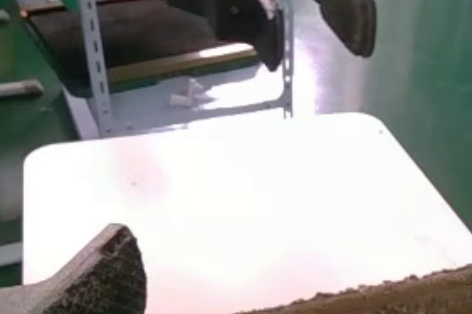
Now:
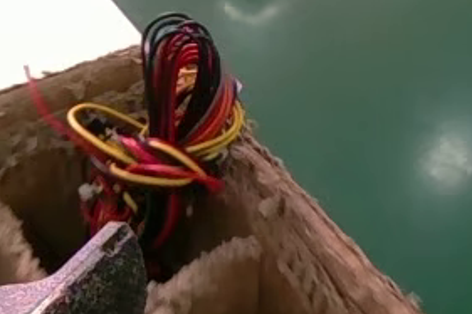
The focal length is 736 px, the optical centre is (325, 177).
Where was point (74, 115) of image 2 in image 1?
out of view
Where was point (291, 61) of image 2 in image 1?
out of view
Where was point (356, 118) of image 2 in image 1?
out of view
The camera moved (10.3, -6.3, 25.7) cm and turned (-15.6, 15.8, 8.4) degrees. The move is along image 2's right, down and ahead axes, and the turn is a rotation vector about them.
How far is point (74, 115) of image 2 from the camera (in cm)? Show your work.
In image 1: out of view, so can't triangulate
Estimated depth ~ 29.0 cm
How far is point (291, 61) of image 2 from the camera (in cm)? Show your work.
In image 1: out of view, so can't triangulate
Estimated depth ~ 179.6 cm
